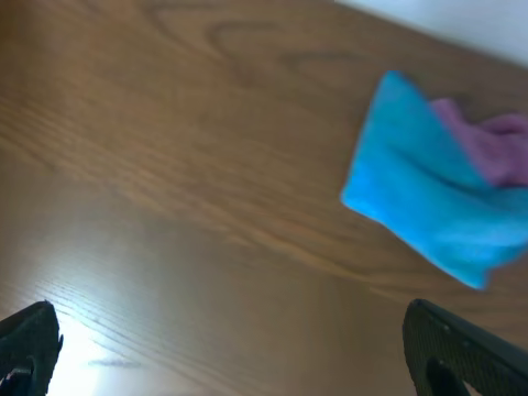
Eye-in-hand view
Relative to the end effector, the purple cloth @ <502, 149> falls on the right.
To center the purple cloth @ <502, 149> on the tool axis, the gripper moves 31.2cm to the right and 4.6cm down.
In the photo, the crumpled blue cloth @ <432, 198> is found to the right of the gripper.
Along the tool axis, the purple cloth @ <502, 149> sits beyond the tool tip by 31.9cm.
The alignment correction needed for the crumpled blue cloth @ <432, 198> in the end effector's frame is 23.0cm to the right and 9.6cm down.
